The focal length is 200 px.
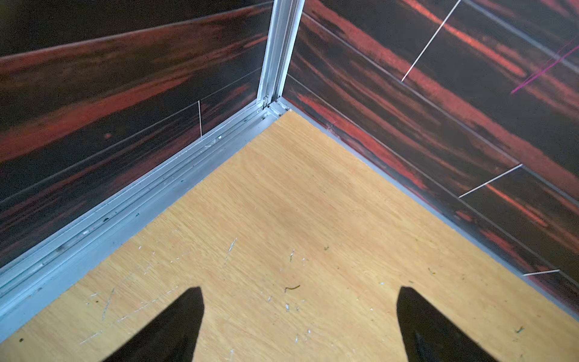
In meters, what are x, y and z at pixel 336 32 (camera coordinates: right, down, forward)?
(0.064, -0.232, 0.332)

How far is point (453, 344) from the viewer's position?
64mm

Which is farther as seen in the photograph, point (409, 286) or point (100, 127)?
point (409, 286)

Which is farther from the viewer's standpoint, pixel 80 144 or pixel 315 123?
pixel 315 123

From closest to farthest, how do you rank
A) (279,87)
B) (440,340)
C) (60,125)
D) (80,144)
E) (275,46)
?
(440,340), (60,125), (80,144), (275,46), (279,87)

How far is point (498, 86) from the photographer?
0.27 metres

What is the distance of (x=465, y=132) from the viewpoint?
0.32 meters

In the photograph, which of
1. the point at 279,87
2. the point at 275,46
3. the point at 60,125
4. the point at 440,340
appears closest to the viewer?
the point at 440,340

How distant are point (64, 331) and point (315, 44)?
0.47 metres

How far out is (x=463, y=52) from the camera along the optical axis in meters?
0.27

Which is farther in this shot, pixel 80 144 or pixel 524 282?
pixel 524 282

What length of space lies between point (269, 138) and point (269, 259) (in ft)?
0.71

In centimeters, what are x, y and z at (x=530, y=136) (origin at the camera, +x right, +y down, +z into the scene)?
(32.7, -6.1, 28.3)

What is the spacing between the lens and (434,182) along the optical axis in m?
0.40

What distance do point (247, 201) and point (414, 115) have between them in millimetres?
309

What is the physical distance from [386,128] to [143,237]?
414mm

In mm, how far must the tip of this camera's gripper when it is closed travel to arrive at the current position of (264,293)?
188

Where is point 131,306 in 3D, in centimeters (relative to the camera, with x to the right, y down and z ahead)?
(-17.6, 12.2, 21.5)

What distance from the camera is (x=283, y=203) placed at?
335 millimetres

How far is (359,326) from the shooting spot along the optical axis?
273mm

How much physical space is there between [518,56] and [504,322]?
15.47 inches

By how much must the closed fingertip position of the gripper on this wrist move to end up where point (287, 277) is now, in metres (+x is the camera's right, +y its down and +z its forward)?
(-0.012, 0.070, 0.183)

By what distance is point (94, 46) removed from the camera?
18.4cm

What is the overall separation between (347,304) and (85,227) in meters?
0.35

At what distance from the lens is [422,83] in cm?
31.0

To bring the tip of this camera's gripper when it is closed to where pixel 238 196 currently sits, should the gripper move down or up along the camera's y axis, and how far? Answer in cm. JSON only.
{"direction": "up", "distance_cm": 3.1}

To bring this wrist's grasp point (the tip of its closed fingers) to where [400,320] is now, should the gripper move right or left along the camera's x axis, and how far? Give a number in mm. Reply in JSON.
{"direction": "right", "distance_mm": 47}
